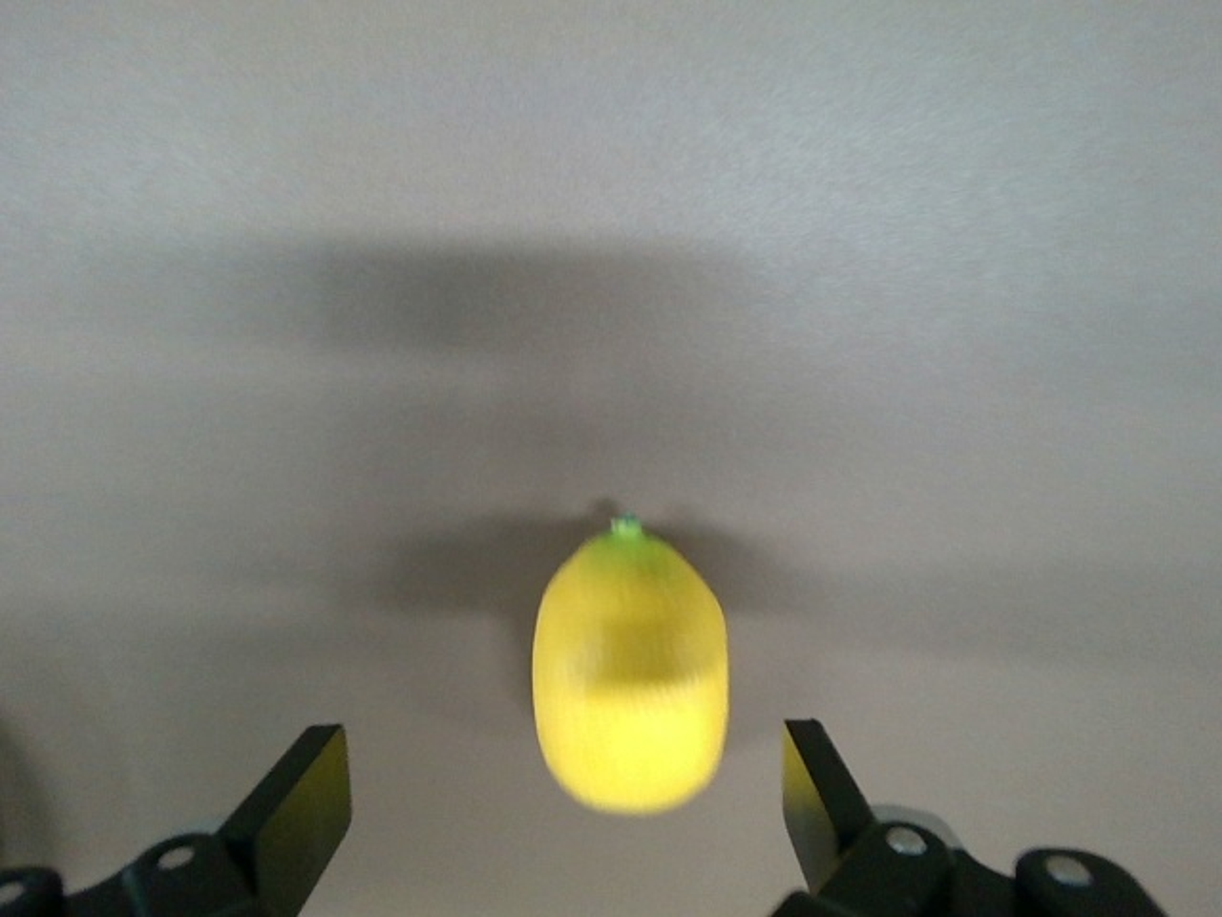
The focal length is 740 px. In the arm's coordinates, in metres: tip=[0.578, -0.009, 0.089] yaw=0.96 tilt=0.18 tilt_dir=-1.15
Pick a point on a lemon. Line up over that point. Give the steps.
Lemon: pixel (631, 667)
Spot straight below the gripper: (587, 644)
Gap right in the picture ≈ 0.012 m
Gap up in the picture ≈ -0.005 m
Picture right, in the arm's axes = (cos(yaw), sin(yaw)) = (cos(0.96), sin(0.96)) = (0.574, 0.819)
Picture up, in the arm's axes = (-sin(yaw), cos(yaw)) = (-0.819, 0.574)
Move = gap right × picture right + gap up × picture up = 0.012 × (0.574, 0.819) + (-0.005) × (-0.819, 0.574) = (0.011, 0.007) m
Goal = tip + move = (0.578, -0.009) + (0.011, 0.007) = (0.589, -0.002) m
Distance to move = √(0.011² + 0.007²) = 0.013 m
Already lined up (within 0.02 m)? 0.013 < 0.02, so yes
